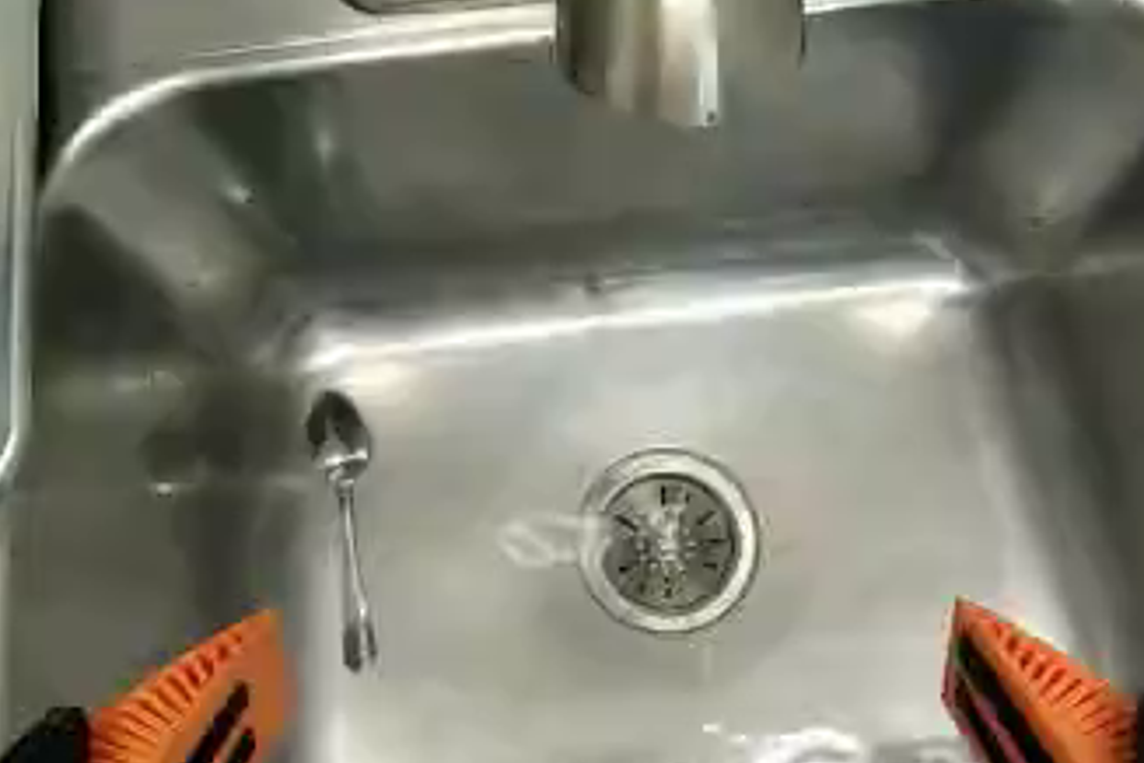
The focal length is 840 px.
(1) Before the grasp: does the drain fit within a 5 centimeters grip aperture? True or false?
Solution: false
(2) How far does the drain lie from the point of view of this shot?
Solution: From the lens, the drain is about 52.7 centimeters away.
